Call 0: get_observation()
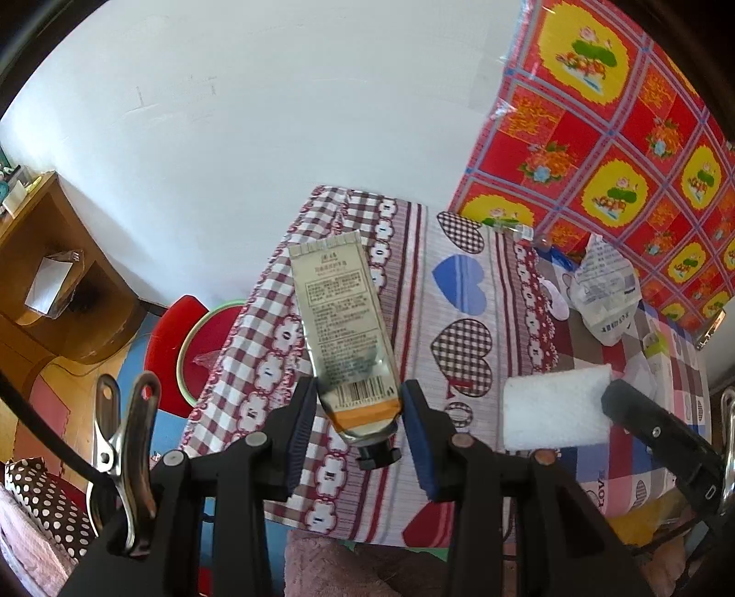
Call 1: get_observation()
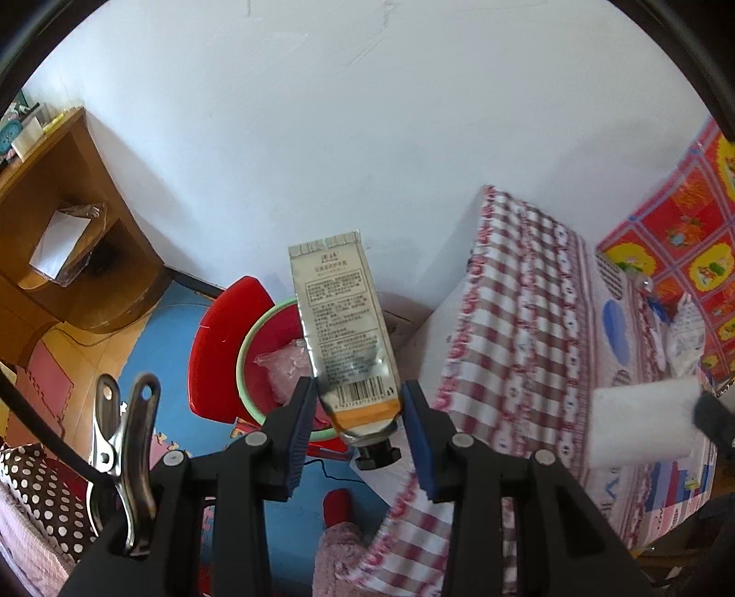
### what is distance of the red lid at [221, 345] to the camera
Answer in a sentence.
That's 471 millimetres.

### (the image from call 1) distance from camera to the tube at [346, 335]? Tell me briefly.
Maybe 133 millimetres.

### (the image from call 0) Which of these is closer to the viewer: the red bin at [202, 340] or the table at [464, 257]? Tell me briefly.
The table, I think.

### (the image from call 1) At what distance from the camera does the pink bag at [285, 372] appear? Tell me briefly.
Close to 501 millimetres.

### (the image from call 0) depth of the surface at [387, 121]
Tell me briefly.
Looks like 284 millimetres.

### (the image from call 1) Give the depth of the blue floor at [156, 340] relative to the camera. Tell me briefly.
Close to 848 millimetres.

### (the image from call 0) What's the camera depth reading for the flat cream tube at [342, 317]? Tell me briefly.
Close to 141 millimetres.

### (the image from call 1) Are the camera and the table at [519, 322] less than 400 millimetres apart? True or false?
True.

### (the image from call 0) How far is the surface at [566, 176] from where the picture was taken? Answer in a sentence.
The depth is 266 millimetres.

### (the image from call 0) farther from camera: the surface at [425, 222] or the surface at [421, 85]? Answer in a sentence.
That would be the surface at [425, 222].

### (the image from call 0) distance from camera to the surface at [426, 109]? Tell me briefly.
About 260 millimetres.

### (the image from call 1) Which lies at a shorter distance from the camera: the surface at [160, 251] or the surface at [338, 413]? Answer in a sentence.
That would be the surface at [338, 413].

